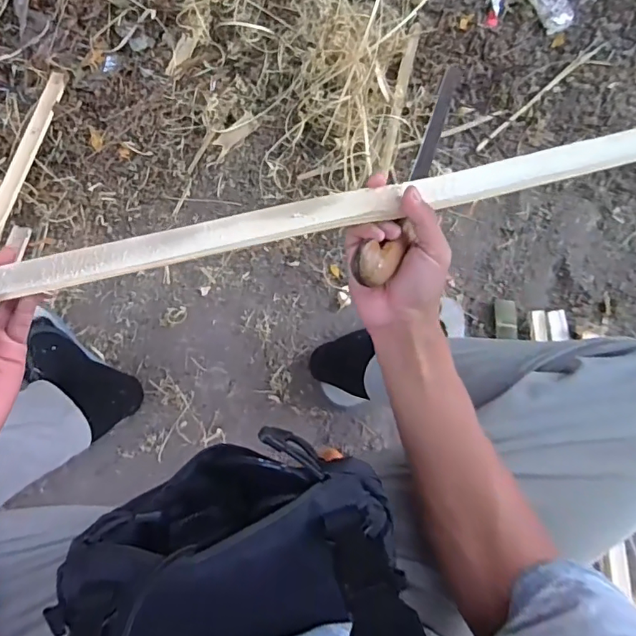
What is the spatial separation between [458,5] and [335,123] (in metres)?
0.34

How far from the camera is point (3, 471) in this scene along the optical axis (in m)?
0.62

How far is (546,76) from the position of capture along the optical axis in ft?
2.95

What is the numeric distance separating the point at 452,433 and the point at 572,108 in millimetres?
754

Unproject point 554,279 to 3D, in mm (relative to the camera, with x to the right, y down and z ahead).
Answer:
(389, -81, 889)

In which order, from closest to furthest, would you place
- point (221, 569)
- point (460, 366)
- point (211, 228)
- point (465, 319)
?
1. point (221, 569)
2. point (211, 228)
3. point (460, 366)
4. point (465, 319)

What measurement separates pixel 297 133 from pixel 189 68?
22.0 centimetres

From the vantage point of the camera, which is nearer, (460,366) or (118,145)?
(460,366)

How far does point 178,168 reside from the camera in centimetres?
80.9

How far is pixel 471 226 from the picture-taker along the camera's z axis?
88.6 cm

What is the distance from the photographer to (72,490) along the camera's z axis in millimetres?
788

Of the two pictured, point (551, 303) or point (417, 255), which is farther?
point (551, 303)

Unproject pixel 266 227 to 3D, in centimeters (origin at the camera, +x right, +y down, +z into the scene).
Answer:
(-4.5, -8.0, 40.5)

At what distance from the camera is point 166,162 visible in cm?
79.9

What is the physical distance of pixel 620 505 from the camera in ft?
1.55

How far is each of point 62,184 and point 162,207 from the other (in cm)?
18.2

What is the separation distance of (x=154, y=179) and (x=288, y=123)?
0.26m

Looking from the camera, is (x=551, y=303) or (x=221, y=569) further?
(x=551, y=303)

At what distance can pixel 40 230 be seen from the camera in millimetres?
794

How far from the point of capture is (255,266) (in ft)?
2.78

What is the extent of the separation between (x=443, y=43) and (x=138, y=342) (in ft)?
2.49

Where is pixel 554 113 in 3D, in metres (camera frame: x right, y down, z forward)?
(0.426, -0.383, 0.899)

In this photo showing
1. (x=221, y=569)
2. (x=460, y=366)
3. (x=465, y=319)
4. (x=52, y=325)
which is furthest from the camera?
(x=465, y=319)
